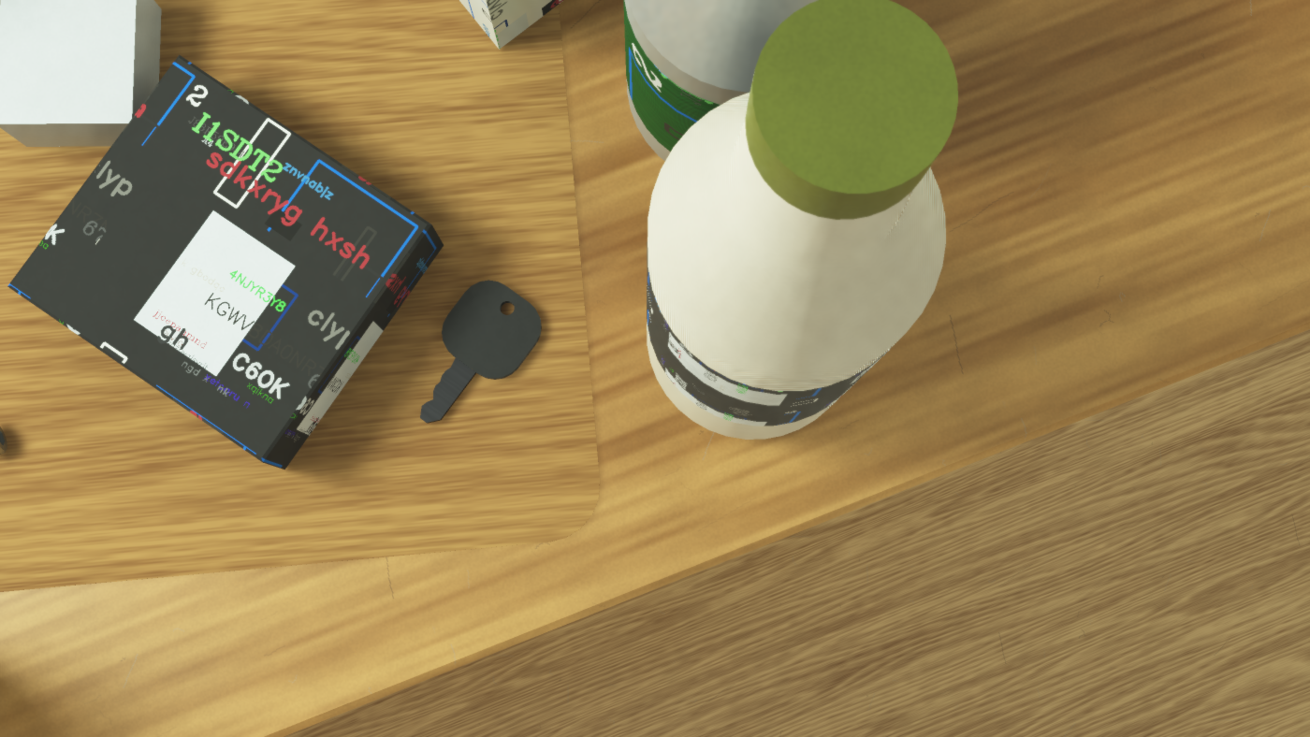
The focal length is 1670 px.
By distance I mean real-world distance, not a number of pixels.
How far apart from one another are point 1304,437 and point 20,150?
3.653 ft

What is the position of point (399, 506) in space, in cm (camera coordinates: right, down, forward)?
(-7.1, 3.8, 46.4)

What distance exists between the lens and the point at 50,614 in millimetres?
460

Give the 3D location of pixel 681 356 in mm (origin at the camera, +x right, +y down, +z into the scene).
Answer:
(6, -3, 372)

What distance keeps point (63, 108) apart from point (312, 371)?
0.334 feet

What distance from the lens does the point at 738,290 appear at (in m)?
0.308

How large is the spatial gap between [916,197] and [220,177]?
8.57 inches

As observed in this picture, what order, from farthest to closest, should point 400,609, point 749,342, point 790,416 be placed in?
point 400,609 → point 790,416 → point 749,342

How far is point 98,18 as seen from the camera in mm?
457

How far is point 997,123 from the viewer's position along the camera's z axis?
1.574 ft

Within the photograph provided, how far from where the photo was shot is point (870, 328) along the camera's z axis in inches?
12.57

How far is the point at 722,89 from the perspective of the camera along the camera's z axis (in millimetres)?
387

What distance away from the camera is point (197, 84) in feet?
1.475

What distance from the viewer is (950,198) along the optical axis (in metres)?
0.477

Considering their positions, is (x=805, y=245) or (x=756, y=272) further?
(x=756, y=272)

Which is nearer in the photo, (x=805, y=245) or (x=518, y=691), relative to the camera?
(x=805, y=245)

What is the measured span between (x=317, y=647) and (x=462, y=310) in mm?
101
